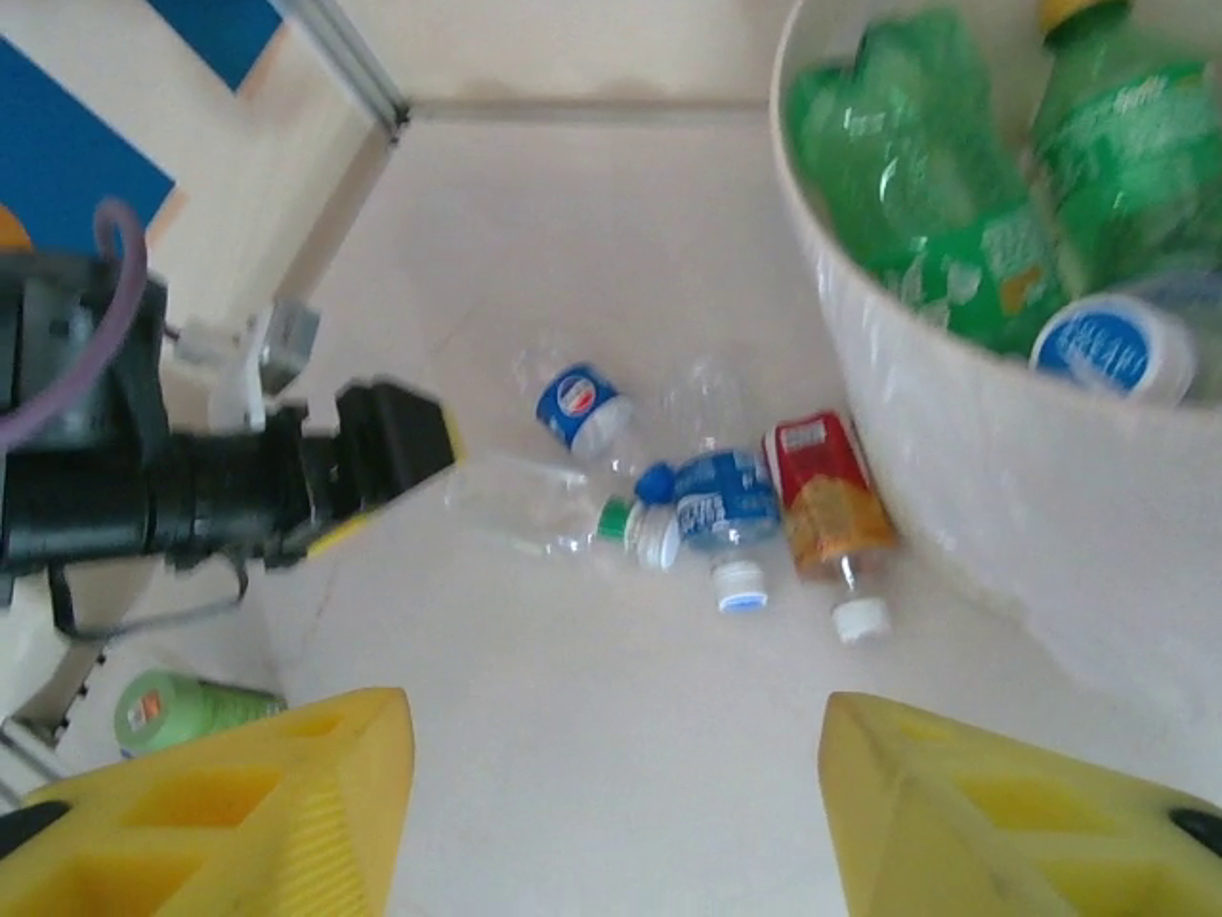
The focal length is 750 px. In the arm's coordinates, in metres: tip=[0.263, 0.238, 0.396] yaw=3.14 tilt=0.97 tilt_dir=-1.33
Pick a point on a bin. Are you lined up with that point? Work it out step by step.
Bin: at (955, 459)
Spot straight below the gripper: (838, 807)
Offset right in the picture ≈ 0.059 m
Offset up in the picture ≈ 0.079 m
Picture right, in the arm's axes = (cos(yaw), sin(yaw)) = (cos(3.14), sin(3.14)) = (-1.000, 0.002)
Picture up, in the arm's axes = (-sin(yaw), cos(yaw)) = (-0.002, -1.000)
Move = offset right × picture right + offset up × picture up = 0.059 × (-1.000, 0.002) + 0.079 × (-0.002, -1.000) = (-0.059, -0.079) m
New position = tip + move = (0.263, 0.238) + (-0.059, -0.079) = (0.204, 0.159) m
Distance to move = √((-0.059)² + (-0.079)²) = 0.099 m
Lined up (within 0.02 m)? 0.099 ≥ 0.02, so no
